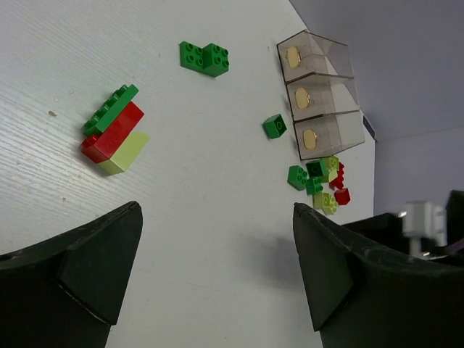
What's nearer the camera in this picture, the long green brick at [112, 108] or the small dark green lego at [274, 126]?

the long green brick

